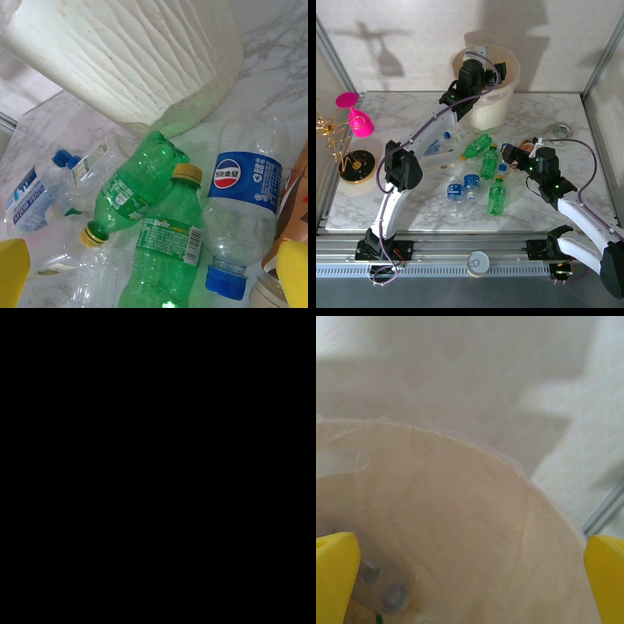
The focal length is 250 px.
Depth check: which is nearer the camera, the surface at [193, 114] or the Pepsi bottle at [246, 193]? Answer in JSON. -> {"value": "Pepsi bottle at [246, 193]"}
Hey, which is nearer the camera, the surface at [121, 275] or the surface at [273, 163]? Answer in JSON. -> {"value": "surface at [273, 163]"}
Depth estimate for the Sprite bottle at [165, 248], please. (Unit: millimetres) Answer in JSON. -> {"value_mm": 212}
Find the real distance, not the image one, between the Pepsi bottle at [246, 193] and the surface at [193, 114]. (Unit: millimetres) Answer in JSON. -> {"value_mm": 149}
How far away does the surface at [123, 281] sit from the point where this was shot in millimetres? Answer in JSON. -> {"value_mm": 288}
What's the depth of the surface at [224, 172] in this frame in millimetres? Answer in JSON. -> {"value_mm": 213}
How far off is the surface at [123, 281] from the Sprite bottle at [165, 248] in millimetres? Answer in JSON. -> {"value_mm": 111}
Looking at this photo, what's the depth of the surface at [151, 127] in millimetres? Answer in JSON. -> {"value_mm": 334}
